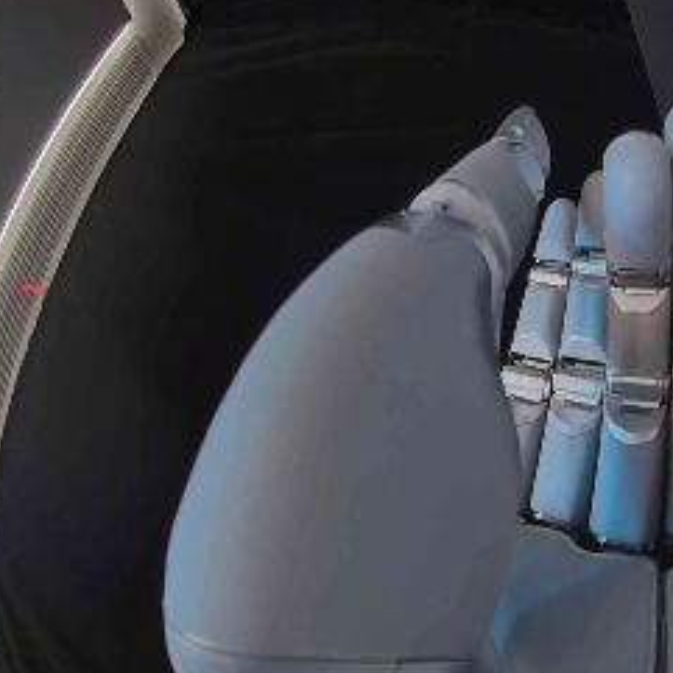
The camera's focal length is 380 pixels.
**Question:** Please report the distance between the lens and point column 291, row 118. Report lengths in centimeters.
**Answer:** 100.0

**Question:** Please report the distance between the lens and point column 286, row 65. Report lengths in centimeters.
**Answer:** 107.4

**Question:** Please report the distance between the lens and point column 143, row 205. Report lengths in centimeters.
**Answer:** 112.1

**Question:** Please report the distance between the lens and point column 316, row 107. Report lengths in centimeters.
**Answer:** 97.8

**Question:** Please report the distance between the lens and point column 333, row 113. Report lengths in centimeters.
**Answer:** 95.0

